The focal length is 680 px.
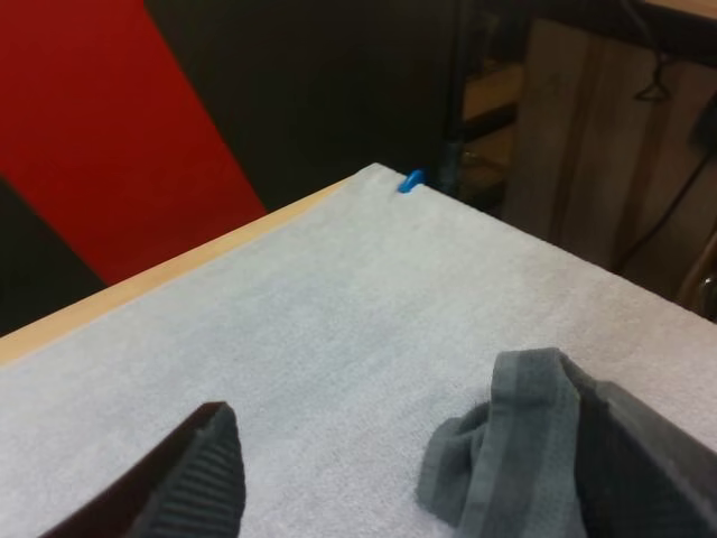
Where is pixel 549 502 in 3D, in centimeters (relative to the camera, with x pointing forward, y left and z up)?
(46.5, -11.9, -15.0)

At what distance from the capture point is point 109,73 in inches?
36.53

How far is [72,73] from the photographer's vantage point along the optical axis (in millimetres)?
893

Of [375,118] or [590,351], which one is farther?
[375,118]

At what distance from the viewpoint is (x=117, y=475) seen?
515 millimetres

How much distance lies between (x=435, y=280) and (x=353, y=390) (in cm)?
17.1

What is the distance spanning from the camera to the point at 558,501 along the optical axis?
1.519 ft

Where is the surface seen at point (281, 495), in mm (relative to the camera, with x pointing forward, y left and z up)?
(502, 67, -157)

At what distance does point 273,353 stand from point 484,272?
0.238 m

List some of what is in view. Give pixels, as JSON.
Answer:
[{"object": "crumpled towel", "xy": [503, 444]}]

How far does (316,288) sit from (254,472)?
0.731ft

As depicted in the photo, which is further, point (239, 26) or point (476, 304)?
point (239, 26)

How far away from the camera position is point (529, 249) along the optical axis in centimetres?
74.3

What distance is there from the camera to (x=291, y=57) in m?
1.129

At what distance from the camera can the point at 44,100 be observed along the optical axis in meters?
0.886

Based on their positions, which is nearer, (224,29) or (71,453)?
(71,453)

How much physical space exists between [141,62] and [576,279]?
65.8 cm

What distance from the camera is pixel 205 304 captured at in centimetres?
67.0
